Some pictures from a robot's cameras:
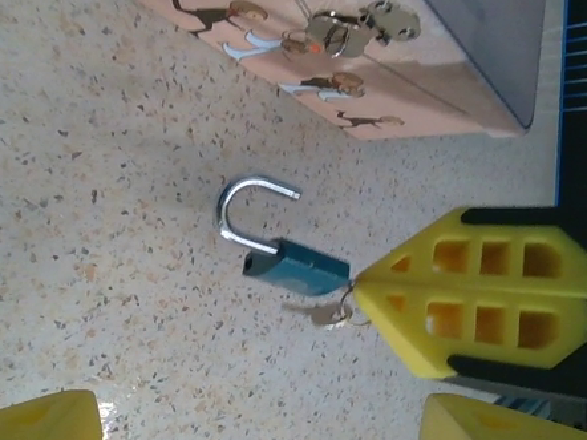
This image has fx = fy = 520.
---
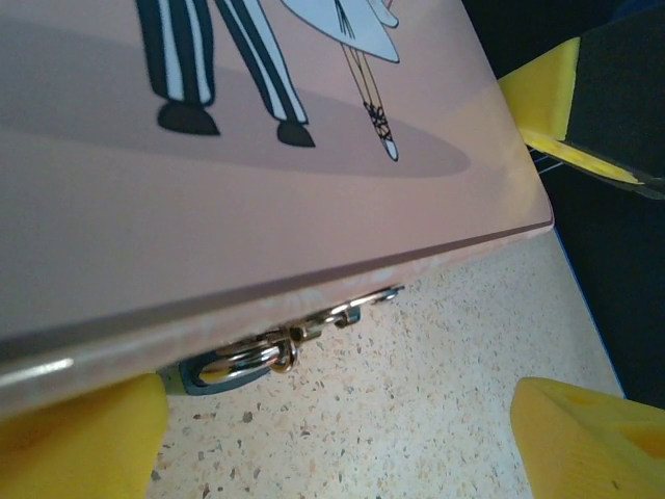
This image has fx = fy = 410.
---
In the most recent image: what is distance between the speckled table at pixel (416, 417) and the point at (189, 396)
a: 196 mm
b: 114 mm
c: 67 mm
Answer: b: 114 mm
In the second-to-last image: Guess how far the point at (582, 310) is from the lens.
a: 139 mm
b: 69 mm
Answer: a: 139 mm
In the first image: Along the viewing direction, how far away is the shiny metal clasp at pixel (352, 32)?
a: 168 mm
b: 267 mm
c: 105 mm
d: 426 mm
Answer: a: 168 mm
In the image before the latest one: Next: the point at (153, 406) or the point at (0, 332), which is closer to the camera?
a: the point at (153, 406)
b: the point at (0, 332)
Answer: b: the point at (0, 332)
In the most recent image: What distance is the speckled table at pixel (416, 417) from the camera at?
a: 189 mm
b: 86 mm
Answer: a: 189 mm
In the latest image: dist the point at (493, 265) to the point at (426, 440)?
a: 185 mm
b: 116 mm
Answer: a: 185 mm
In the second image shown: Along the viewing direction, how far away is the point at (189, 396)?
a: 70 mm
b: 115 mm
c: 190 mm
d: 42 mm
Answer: b: 115 mm
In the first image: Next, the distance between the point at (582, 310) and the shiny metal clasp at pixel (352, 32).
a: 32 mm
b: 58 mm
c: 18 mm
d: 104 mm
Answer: d: 104 mm
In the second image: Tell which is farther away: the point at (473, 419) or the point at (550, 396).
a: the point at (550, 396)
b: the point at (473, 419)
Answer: b: the point at (473, 419)
